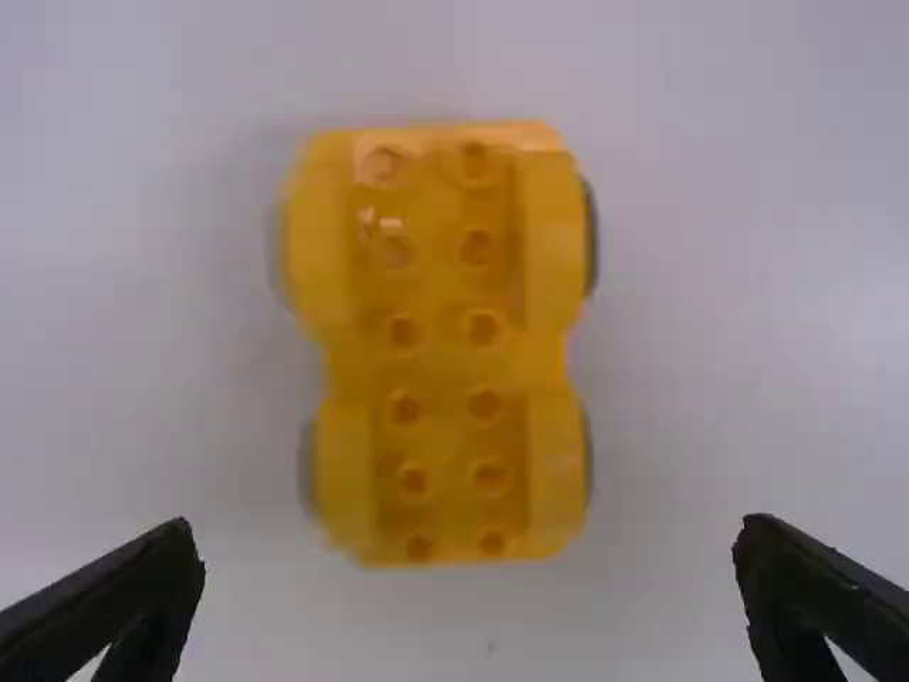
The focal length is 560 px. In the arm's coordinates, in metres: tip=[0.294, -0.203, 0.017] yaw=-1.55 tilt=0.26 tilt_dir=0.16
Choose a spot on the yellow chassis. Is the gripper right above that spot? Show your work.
Yellow chassis: at (442, 357)
Spot straight below the gripper: (473, 484)
Offset right in the picture ≈ -0.006 m
Offset up in the picture ≈ 0.028 m
Picture right, in the arm's axes = (cos(yaw), sin(yaw)) = (cos(-1.55), sin(-1.55)) = (0.021, -1.000)
Picture up, in the arm's axes = (-sin(yaw), cos(yaw)) = (1.000, 0.021)
Move = offset right × picture right + offset up × picture up = -0.006 × (0.021, -1.000) + 0.028 × (1.000, 0.021) = (0.028, 0.007) m
Goal = tip + move = (0.294, -0.203) + (0.028, 0.007) = (0.322, -0.196) m
Distance to move = √(0.028² + 0.007²) = 0.029 m
Lined up (within 0.02 m)? 0.029 ≥ 0.02, so no
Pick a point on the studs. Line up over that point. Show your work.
Studs: at (483, 405)
Spot straight below the gripper: (473, 484)
Offset right in the picture ≈ 0.002 m
Offset up in the picture ≈ 0.017 m
Picture right, in the arm's axes = (cos(yaw), sin(yaw)) = (cos(-1.55), sin(-1.55)) = (0.021, -1.000)
Picture up, in the arm's axes = (-sin(yaw), cos(yaw)) = (1.000, 0.021)
Move = offset right × picture right + offset up × picture up = 0.002 × (0.021, -1.000) + 0.017 × (1.000, 0.021) = (0.017, -0.002) m
Goal = tip + move = (0.294, -0.203) + (0.017, -0.002) = (0.311, -0.205) m
Distance to move = √(0.017² + (-0.002)²) = 0.017 m
Already lined up (within 0.02 m)? 0.017 < 0.02, so yes
